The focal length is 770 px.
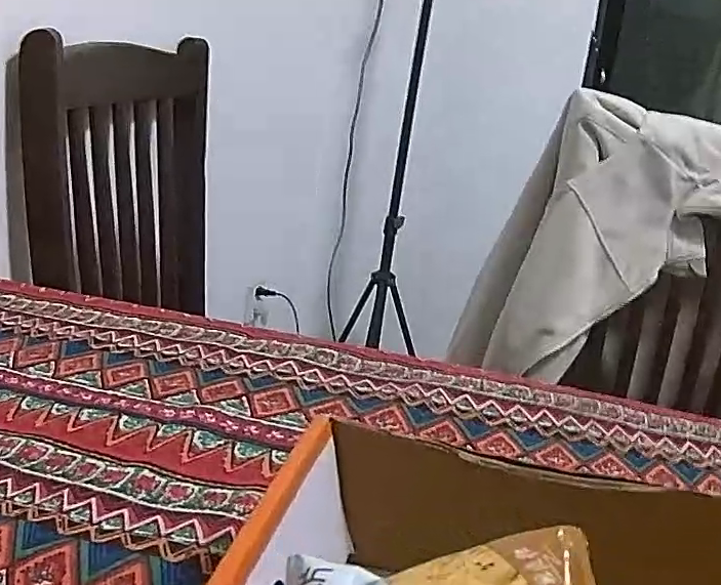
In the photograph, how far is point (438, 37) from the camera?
5.506 ft

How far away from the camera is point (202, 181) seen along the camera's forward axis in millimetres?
1099

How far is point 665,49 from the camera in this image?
1773mm

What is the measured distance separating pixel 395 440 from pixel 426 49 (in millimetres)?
1509

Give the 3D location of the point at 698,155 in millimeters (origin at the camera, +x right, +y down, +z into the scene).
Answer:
(473, -210, 1010)

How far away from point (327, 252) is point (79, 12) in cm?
99.9

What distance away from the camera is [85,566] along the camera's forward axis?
0.306 m

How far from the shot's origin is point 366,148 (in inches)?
68.13

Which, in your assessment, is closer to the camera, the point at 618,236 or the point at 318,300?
the point at 618,236

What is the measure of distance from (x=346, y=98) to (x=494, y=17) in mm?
390

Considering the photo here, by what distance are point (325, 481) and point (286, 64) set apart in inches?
47.26

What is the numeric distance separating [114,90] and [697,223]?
801 mm

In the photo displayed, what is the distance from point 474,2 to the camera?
1664mm

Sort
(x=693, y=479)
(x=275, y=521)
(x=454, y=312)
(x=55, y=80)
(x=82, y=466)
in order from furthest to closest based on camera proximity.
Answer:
(x=454, y=312) → (x=55, y=80) → (x=693, y=479) → (x=82, y=466) → (x=275, y=521)

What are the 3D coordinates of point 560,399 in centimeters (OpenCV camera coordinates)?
(14.7, 7.7, 54.7)

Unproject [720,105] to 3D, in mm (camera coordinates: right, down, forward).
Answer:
(917, -522, 1812)

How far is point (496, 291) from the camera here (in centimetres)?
113.8

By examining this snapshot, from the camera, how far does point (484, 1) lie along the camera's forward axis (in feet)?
5.462

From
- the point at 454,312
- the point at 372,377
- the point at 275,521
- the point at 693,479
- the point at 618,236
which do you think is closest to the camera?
the point at 275,521

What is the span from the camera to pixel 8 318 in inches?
22.75

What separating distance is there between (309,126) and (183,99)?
0.512 metres

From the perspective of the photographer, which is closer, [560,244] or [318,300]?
[560,244]

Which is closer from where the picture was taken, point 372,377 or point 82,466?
point 82,466
